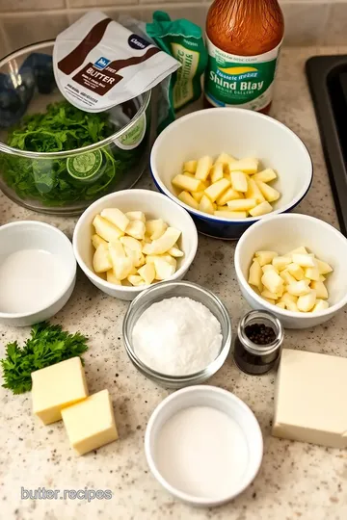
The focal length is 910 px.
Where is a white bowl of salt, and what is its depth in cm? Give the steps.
Pixel: (203, 445)
Opposite edges: (175, 392), (231, 499)
Apparent size = √((231 - 175)² + (499 - 392)²) = 121 px
Actual size ≈ 10.1 cm
Distance = focal length × actual size / apparent size = 910 × 10.1 / 121 = 76.0 cm
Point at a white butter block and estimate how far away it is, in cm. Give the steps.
Pixel: (91, 423)
Opposite edges: (76, 452), (107, 390)
Apparent size = √((107 - 76)² + (452 - 390)²) = 69 px
Actual size ≈ 5.7 cm
Distance = focal length × actual size / apparent size = 910 × 5.7 / 69 = 75.2 cm
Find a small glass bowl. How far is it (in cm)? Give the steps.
Pixel: (172, 293)
Opposite edges: (157, 283), (200, 383)
Apparent size = √((200 - 157)² + (383 - 283)²) = 109 px
Actual size ≈ 9.8 cm
Distance = focal length × actual size / apparent size = 910 × 9.8 / 109 = 81.8 cm
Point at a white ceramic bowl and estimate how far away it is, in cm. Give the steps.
Pixel: (239, 144)
Opposite edges: (152, 148), (310, 168)
Apparent size = √((310 - 152)² + (168 - 148)²) = 159 px
Actual size ≈ 15.9 cm
Distance = focal length × actual size / apparent size = 910 × 15.9 / 159 = 91.0 cm
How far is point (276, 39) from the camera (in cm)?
86.6
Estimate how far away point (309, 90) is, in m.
0.990
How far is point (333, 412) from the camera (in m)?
0.756
